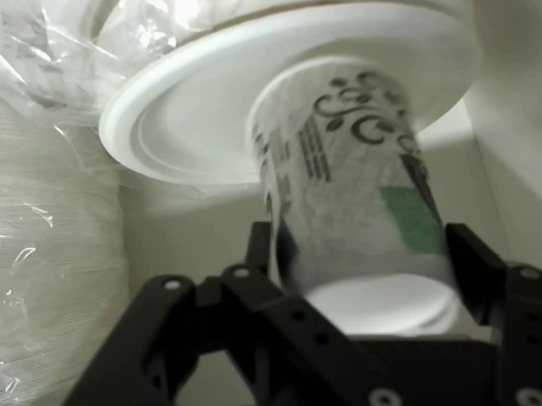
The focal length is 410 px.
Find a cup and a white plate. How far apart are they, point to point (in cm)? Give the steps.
Cup: pixel (360, 257), depth ≈ 13.5 cm
White plate: pixel (175, 113), depth ≈ 24.7 cm
Offset in the image plane ≈ 11.4 cm
Depth offset = 24.7 - 13.5 = 11.2 cm
Total distance = √(offset in the image plane² + depth offset²) = √(11.4² + 11.2²) = 16.0 cm
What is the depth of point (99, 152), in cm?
35.3
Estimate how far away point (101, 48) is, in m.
0.190
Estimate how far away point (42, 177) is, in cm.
29.7
